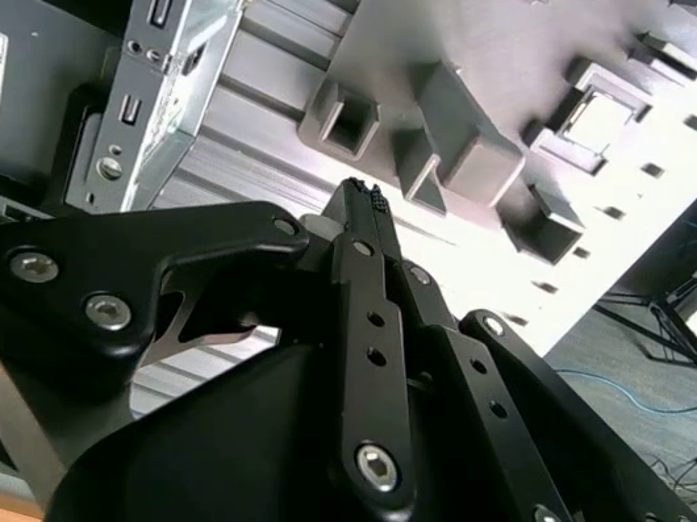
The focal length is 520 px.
[INFO] nearer the camera, pixel (266, 480) or pixel (168, 28): pixel (266, 480)
[INFO] measured depth of pixel (341, 163) (centimetres): 38.2
[INFO] pixel (418, 304) / pixel (266, 480) distance (centimetres): 6.1
